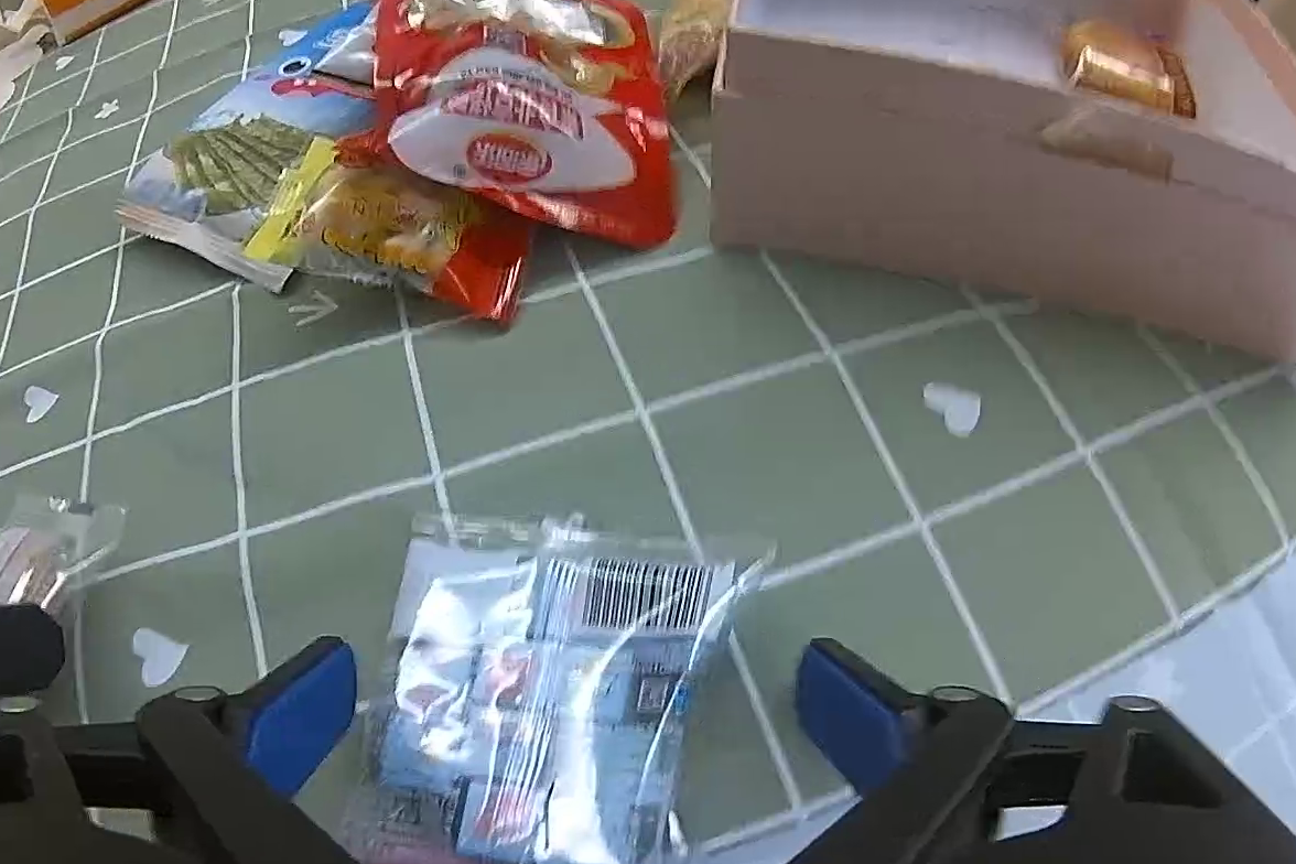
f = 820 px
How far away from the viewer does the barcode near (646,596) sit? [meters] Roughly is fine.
About 0.15 m from the camera.
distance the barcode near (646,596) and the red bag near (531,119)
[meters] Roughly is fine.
roughly 0.15 m
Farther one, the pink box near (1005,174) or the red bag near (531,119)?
The red bag sits farther back.
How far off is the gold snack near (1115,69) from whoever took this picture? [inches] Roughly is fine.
Roughly 9 in from the viewpoint.
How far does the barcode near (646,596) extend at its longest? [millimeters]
Best guess, 33 mm.
